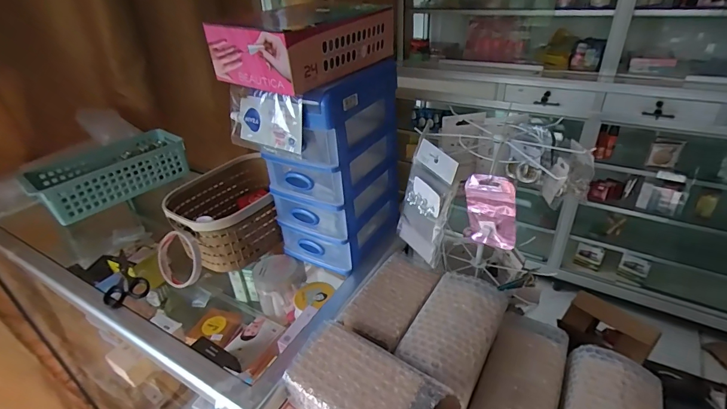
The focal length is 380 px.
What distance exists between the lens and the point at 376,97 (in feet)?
1.724

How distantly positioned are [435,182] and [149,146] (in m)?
0.672

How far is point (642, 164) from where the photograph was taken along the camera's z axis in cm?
156.2

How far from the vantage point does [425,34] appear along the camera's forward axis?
6.303 ft

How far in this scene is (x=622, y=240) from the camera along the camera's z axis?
5.530 feet

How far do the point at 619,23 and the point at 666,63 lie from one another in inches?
11.01

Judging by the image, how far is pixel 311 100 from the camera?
17.59 inches

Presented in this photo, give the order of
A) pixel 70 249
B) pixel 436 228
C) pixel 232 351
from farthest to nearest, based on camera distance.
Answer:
pixel 70 249 > pixel 232 351 > pixel 436 228

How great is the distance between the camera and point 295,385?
1.365 feet

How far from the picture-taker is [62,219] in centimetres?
71.2

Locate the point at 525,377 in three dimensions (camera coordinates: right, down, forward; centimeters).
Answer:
(19.5, 20.7, 46.0)

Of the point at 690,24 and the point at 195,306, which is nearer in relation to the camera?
the point at 195,306

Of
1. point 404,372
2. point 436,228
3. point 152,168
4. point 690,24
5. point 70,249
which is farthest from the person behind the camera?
point 690,24

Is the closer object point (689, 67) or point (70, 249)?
point (70, 249)

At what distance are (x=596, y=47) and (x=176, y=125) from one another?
155.8 centimetres

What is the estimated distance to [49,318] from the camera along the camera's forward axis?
1.104 meters

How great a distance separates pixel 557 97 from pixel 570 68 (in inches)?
7.28

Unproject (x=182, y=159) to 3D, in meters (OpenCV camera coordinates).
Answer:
(-0.395, -0.099, 0.835)

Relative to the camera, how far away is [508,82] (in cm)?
153.7

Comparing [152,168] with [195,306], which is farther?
[195,306]

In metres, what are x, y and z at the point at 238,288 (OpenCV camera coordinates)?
(-0.264, 0.177, 0.804)

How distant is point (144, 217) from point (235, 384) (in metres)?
1.088

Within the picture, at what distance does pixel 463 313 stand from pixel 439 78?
1402 millimetres
